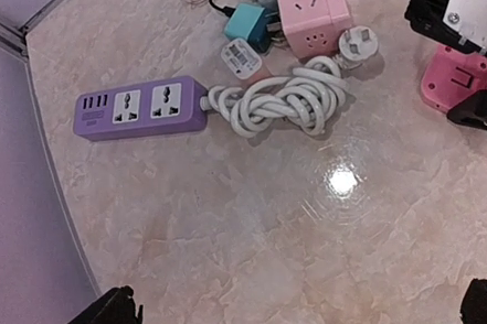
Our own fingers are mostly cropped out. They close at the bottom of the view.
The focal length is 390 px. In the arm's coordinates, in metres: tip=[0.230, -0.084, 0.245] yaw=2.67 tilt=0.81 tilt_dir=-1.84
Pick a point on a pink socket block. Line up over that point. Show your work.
Pink socket block: at (316, 17)
Going straight down, the gripper lands at: (356, 264)
Gap right in the image ≈ -0.017 m
Gap up in the image ≈ 0.205 m
Image right, in the arm's axes = (cos(yaw), sin(yaw)) = (cos(2.67), sin(2.67)) = (-0.891, 0.454)
Image up, in the arm's axes = (-sin(yaw), cos(yaw)) = (-0.454, -0.891)
Move = gap right · image right + gap up · image up = -0.017 · (-0.891, 0.454) + 0.205 · (-0.454, -0.891) = (-0.078, -0.190) m
Goal = tip + move = (0.230, -0.084) + (-0.078, -0.190) = (0.152, -0.274) m
Distance to move = √((-0.078)² + (-0.190)²) = 0.205 m
Lined up before the move (within 0.02 m)? 0.205 ≥ 0.02, so no
